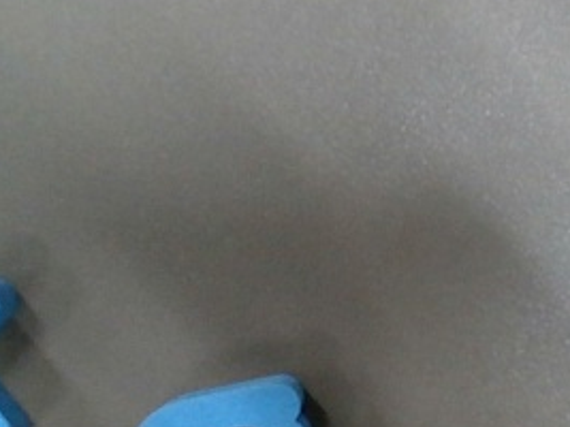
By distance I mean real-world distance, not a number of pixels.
(1) How far is it from point (524, 410) over to point (270, 270)?
Solution: About 5.3 centimetres, straight-line.
(2) What distance separates point (475, 372) from the camera?
Solution: I'd say 14.6 centimetres.
(3) distance from camera to point (504, 146)?
Solution: Somewhere near 14.5 centimetres.
(4) Can you tell if point (270, 270) is more than 8 centimetres away from the camera?
Solution: Yes
(5) What is the depth value of point (48, 20)?
Solution: About 15.9 centimetres.
(6) Tell me how far it is between point (475, 372) and point (48, 20).
Solution: The distance is about 9.9 centimetres.
(7) Is point (28, 116) more than 11 centimetres from where the picture was taken?
Solution: Yes
